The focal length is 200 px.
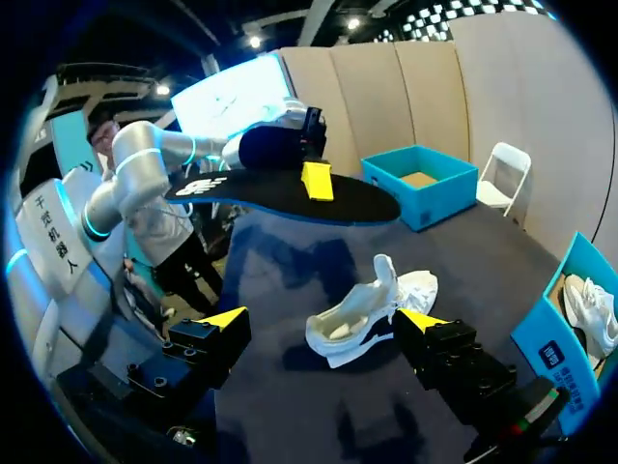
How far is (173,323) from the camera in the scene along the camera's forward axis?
1.541m

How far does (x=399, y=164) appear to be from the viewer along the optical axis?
2.718 ft

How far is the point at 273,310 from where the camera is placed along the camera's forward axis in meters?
0.494

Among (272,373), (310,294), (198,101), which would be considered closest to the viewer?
(272,373)

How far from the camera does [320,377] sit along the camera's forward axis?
0.329 meters

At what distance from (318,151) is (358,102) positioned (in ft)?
7.576

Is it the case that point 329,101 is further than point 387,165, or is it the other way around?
point 329,101

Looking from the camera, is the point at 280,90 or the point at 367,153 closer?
the point at 280,90

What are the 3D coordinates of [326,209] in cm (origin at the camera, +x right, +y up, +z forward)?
(0.3, 2.4, 16.8)

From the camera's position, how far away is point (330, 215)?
163 mm

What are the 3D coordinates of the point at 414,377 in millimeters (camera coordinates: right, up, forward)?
(165, -251, 276)

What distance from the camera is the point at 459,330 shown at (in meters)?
0.065

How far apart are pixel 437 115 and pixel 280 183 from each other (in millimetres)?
2722

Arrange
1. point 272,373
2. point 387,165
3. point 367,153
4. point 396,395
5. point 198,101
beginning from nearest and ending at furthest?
point 396,395, point 272,373, point 387,165, point 198,101, point 367,153

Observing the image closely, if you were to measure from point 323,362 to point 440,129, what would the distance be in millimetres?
2789

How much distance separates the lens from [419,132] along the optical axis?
216.9cm

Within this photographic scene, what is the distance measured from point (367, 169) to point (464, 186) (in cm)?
37.8

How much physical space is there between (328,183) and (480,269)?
464 millimetres

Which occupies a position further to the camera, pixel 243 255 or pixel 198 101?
pixel 198 101

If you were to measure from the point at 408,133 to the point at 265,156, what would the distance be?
2.598 meters

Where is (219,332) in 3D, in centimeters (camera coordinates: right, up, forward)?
(-4.3, -3.9, 7.0)

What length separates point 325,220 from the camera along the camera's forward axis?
15.7 cm

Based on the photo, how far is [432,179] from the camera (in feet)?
2.550
